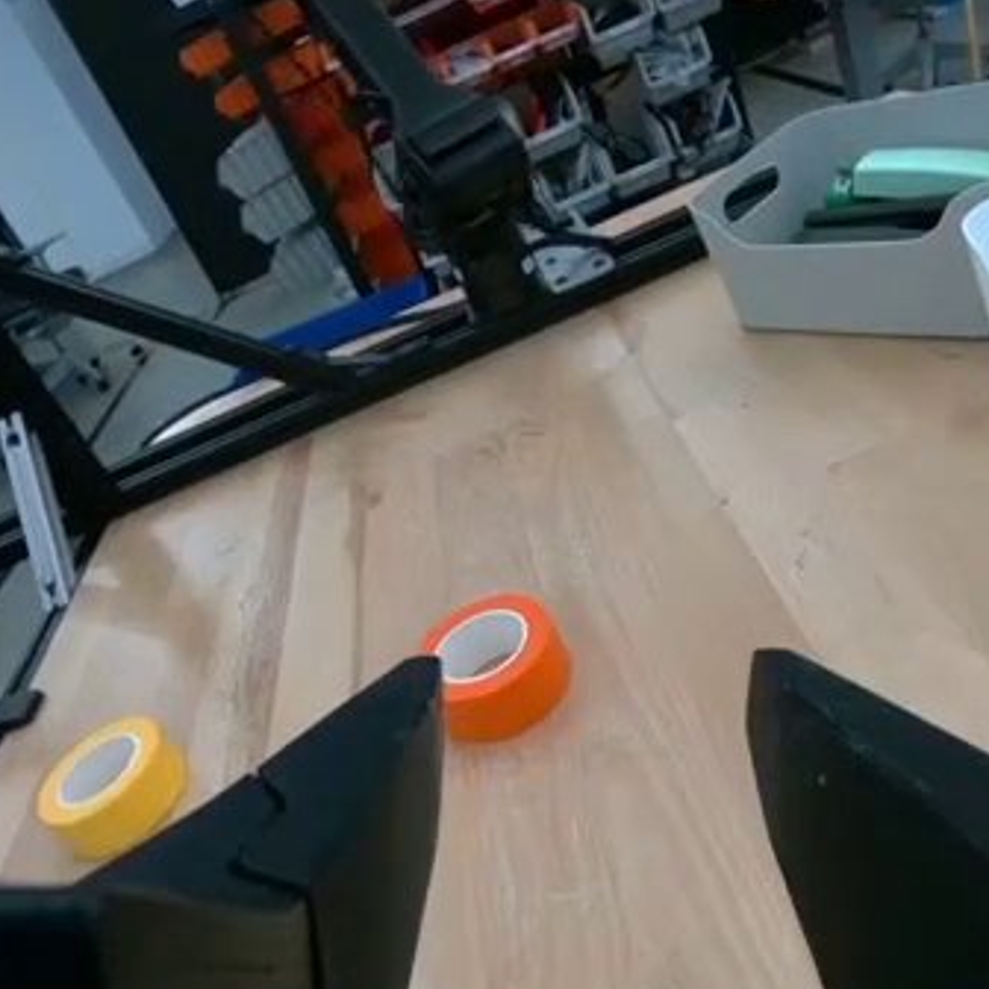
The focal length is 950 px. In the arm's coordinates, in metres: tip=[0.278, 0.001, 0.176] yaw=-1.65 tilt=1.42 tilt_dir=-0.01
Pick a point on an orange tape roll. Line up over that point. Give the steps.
Orange tape roll: at (501, 651)
Spot straight below the gripper: below the picture
Offset right in the picture ≈ -0.080 m
Offset up in the picture ≈ 0.236 m
Picture right, in the arm's axes = (cos(yaw), sin(yaw)) = (cos(-1.65), sin(-1.65)) = (-0.079, -0.997)
Picture up, in the arm's axes = (-sin(yaw), cos(yaw)) = (0.997, -0.079)
Move = offset right × picture right + offset up × picture up = -0.080 × (-0.079, -0.997) + 0.236 × (0.997, -0.079) = (0.242, 0.061) m
Goal = tip + move = (0.278, 0.001) + (0.242, 0.061) = (0.520, 0.062) m
Distance to move = √(0.242² + 0.061²) = 0.250 m
Lined up to begin with (within 0.02 m)? 0.250 ≥ 0.02, so no
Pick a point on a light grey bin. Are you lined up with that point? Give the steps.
Light grey bin: at (872, 286)
Spot straight below the gripper: below the picture
Offset right in the picture ≈ 0.137 m
Offset up in the picture ≈ 0.392 m
Picture right, in the arm's axes = (cos(yaw), sin(yaw)) = (cos(-1.65), sin(-1.65)) = (-0.079, -0.997)
Picture up, in the arm's axes = (-sin(yaw), cos(yaw)) = (0.997, -0.079)
Move = offset right × picture right + offset up × picture up = 0.137 × (-0.079, -0.997) + 0.392 × (0.997, -0.079) = (0.380, -0.168) m
Goal = tip + move = (0.278, 0.001) + (0.380, -0.168) = (0.658, -0.167) m
Distance to move = √(0.380² + (-0.168)²) = 0.415 m
Lined up (within 0.02 m)? 0.415 ≥ 0.02, so no
